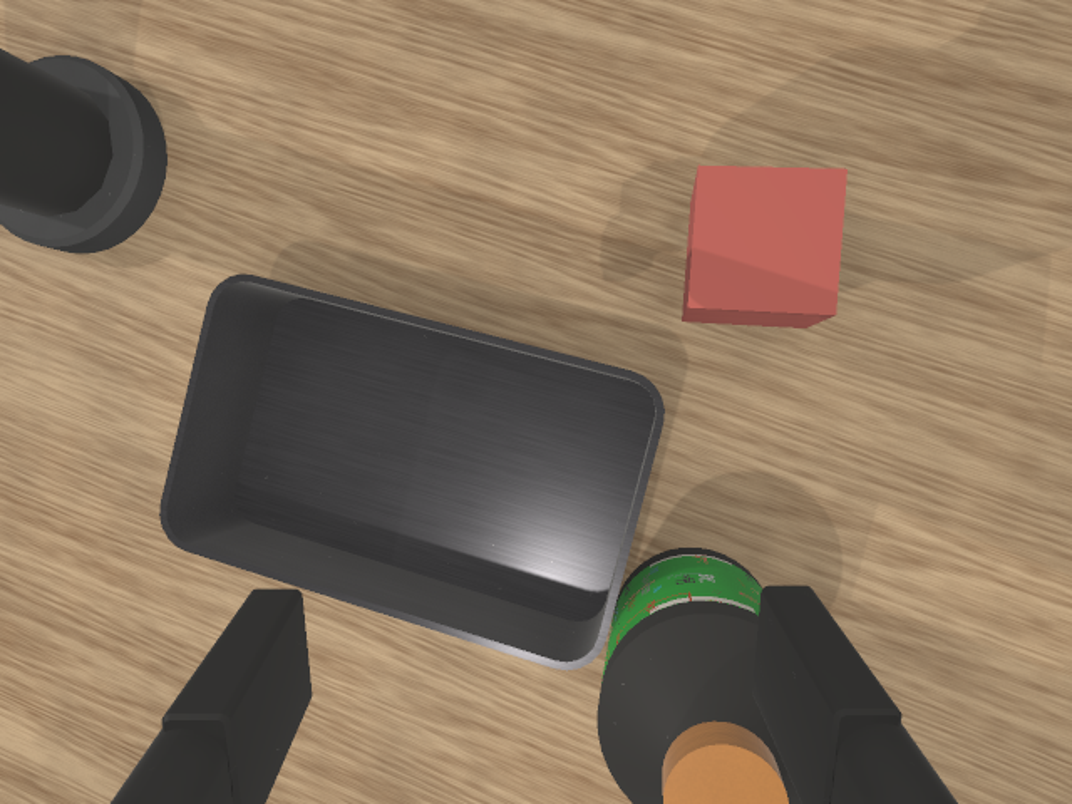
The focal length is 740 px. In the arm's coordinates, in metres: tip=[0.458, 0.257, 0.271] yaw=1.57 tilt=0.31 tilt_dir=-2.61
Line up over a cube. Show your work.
Cube: pixel (764, 245)
Spot straight below the gripper: (610, 479)
Offset right in the image ≈ 0.058 m
Offset up in the image ≈ 0.091 m
Image right, in the arm's axes = (cos(yaw), sin(yaw)) = (cos(1.57), sin(1.57)) = (0.001, 1.000)
Image up, in the arm's axes = (-sin(yaw), cos(yaw)) = (-1.000, 0.001)
Move = offset right * image right + offset up * image up = 0.058 * (0.001, 1.000) + 0.091 * (-1.000, 0.001) = (-0.091, 0.058) m
Target = tip + move = (0.458, 0.257) + (-0.091, 0.058) = (0.367, 0.315) m
Length of the move = sqrt((-0.091)^2 + 0.058^2) = 0.108 m
Lined up to begin with (within 0.02 m)? 0.108 >= 0.02, so no
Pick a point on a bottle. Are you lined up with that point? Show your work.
Bottle: pixel (687, 687)
Spot straight below the gripper: (610, 479)
Offset right in the image ≈ 0.027 m
Offset up in the image ≈ -0.044 m
Image right, in the arm's axes = (cos(yaw), sin(yaw)) = (cos(1.57), sin(1.57)) = (0.001, 1.000)
Image up, in the arm's axes = (-sin(yaw), cos(yaw)) = (-1.000, 0.001)
Move = offset right * image right + offset up * image up = 0.027 * (0.001, 1.000) + (-0.044) * (-1.000, 0.001) = (0.044, 0.027) m
Target = tip + move = (0.458, 0.257) + (0.044, 0.027) = (0.502, 0.284) m
Length of the move = sqrt(0.044^2 + 0.027^2) = 0.052 m
Lined up (within 0.02 m)? 0.052 >= 0.02, so no
